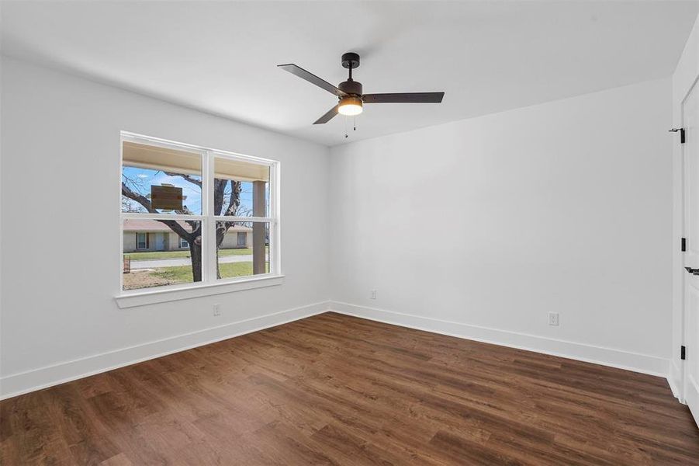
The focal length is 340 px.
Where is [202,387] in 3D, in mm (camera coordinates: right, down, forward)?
(-1190, 1250, 2777)

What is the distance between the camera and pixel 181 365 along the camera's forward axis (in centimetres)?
323

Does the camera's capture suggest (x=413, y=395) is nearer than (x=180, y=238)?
Yes

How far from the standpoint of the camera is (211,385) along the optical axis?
2807 mm

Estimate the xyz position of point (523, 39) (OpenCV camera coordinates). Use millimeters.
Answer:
(1195, -1331, 2354)

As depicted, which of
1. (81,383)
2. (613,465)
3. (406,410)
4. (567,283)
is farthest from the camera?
(567,283)

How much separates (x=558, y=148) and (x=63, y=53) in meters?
4.35

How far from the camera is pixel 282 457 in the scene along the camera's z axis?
1.91m

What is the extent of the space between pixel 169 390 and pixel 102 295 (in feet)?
3.70

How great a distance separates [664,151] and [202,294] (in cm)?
467

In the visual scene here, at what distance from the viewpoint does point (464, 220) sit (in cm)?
407

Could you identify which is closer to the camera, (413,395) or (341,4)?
(341,4)

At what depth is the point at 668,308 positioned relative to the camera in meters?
2.94

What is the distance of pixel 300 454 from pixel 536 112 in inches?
146

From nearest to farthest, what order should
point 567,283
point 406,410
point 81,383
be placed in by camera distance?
point 406,410 → point 81,383 → point 567,283

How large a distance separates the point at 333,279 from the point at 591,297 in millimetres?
3361

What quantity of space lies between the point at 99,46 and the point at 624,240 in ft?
15.0

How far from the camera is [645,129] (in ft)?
9.88

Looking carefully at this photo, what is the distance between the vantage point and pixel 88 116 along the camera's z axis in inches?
119

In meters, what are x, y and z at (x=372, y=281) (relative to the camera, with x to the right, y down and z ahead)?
(0.34, 0.70, 4.93)

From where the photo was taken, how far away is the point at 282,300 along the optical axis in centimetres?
475

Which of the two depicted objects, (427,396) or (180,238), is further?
(180,238)

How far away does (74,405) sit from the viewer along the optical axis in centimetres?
249
